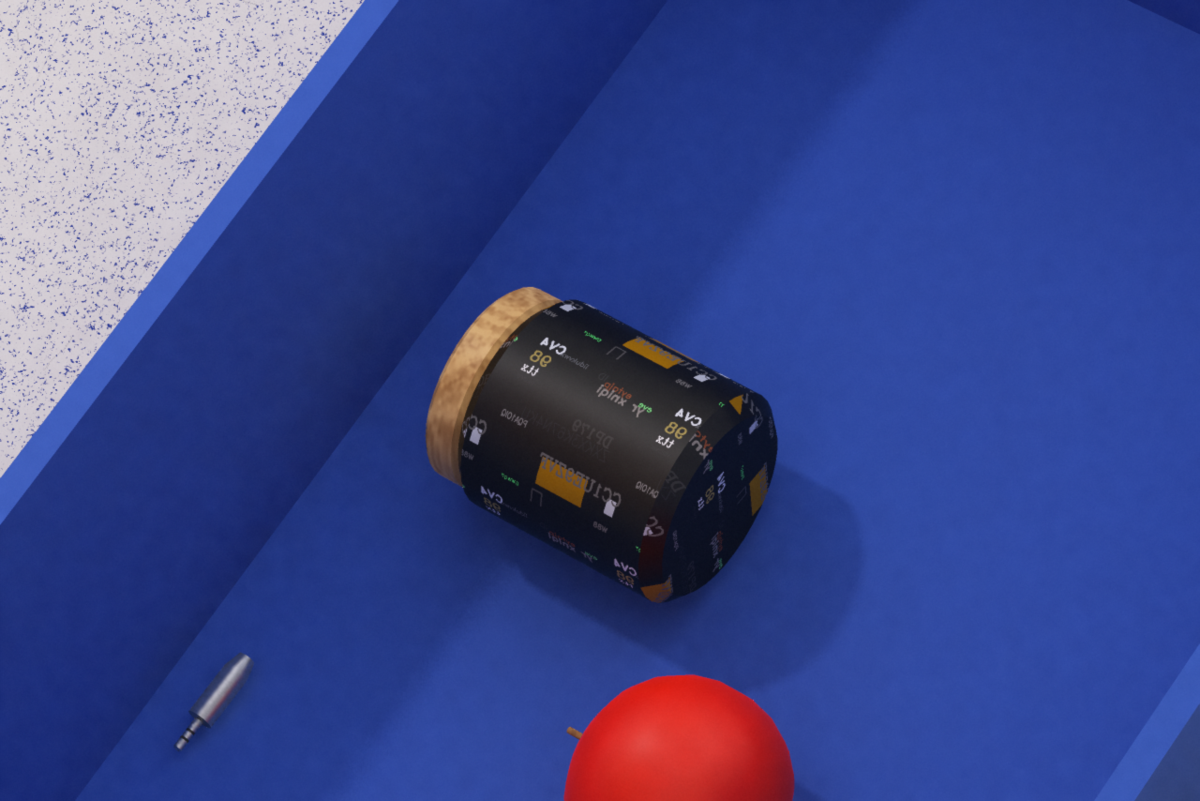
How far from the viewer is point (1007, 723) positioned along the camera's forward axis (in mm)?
1932

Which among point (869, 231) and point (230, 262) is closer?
point (230, 262)

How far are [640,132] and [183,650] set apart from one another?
0.876 ft

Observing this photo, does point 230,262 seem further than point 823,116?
No

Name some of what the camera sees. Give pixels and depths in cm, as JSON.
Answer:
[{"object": "jar", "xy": [602, 442], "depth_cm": 192.3}]

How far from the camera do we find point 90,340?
6.834 ft

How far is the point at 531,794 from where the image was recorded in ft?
6.410

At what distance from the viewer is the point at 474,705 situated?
1975 mm

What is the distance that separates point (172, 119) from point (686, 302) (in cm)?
22.9

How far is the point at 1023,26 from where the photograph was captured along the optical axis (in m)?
2.067

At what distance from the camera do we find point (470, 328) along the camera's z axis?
6.421 feet

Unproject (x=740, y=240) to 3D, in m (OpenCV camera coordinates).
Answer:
(0.053, -0.060, 2.046)

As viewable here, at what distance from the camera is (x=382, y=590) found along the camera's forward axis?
78.91 inches

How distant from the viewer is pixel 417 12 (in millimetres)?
1939

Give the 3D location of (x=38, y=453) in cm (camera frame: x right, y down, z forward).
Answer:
(-19.2, 1.8, 186.3)

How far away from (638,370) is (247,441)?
14.9 centimetres

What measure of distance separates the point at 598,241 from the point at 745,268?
0.059 m
